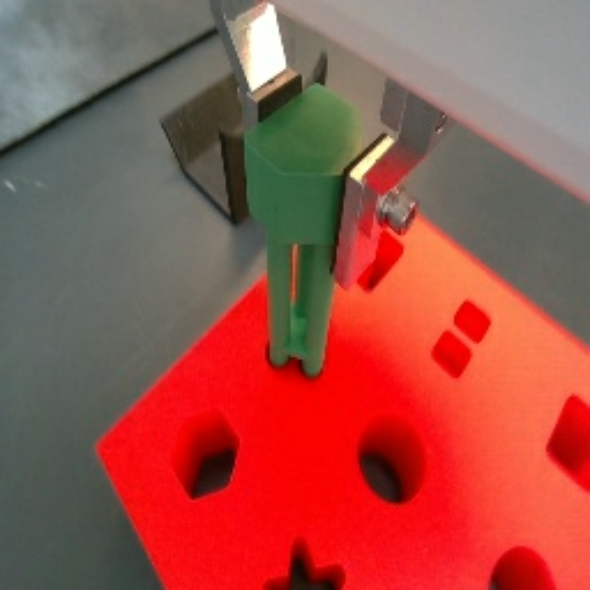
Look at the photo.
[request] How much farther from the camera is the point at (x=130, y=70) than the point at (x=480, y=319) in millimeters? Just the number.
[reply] 204
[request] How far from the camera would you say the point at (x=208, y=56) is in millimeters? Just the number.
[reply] 462
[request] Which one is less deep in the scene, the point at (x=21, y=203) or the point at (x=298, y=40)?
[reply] point at (x=21, y=203)
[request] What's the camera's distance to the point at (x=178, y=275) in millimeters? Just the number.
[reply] 299
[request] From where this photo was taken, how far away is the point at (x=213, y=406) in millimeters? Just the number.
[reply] 193
